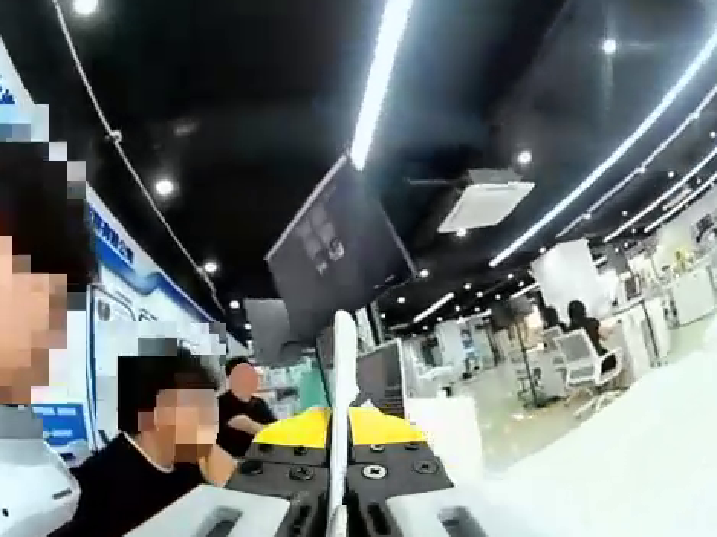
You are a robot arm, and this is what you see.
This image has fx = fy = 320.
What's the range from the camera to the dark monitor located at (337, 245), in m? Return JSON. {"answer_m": 0.88}
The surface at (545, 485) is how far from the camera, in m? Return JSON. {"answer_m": 0.42}
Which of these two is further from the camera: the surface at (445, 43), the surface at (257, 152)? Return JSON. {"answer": "surface at (257, 152)"}
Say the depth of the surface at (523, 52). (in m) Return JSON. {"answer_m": 1.92}
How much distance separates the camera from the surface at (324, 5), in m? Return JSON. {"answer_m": 1.45}
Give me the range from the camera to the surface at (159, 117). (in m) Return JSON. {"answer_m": 1.81}
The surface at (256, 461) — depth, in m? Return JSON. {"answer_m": 0.07}
